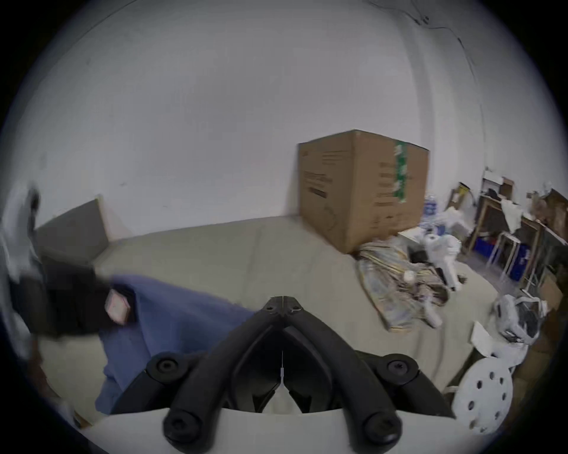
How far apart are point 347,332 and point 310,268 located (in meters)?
0.283

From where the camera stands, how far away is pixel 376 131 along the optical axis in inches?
43.17

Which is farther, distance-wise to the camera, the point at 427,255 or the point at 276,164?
the point at 276,164

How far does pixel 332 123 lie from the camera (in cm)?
100.7

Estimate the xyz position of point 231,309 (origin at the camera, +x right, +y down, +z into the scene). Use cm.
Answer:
(-13.4, 21.0, 38.3)

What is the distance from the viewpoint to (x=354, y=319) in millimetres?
365

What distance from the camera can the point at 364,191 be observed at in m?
0.583

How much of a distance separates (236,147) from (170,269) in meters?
0.774

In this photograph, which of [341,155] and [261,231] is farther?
[261,231]

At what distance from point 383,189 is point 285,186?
2.174 feet

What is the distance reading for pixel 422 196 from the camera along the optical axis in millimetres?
683

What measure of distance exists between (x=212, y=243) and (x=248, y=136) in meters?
0.669

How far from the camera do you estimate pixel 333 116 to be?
988 millimetres

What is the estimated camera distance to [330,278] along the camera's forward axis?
0.529m

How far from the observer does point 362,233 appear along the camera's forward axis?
25.67 inches

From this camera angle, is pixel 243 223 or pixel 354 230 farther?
pixel 243 223

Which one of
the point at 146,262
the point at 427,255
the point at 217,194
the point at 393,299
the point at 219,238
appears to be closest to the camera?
the point at 393,299

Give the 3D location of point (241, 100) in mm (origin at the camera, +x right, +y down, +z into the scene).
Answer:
(-260, -783, 823)

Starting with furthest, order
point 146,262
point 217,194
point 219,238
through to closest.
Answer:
point 217,194, point 219,238, point 146,262

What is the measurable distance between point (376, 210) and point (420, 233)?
12.36 inches

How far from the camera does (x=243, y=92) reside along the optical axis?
803 mm

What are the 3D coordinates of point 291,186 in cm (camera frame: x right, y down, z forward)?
(4.9, -27.8, 112.4)

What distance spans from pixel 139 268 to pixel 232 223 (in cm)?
62.1
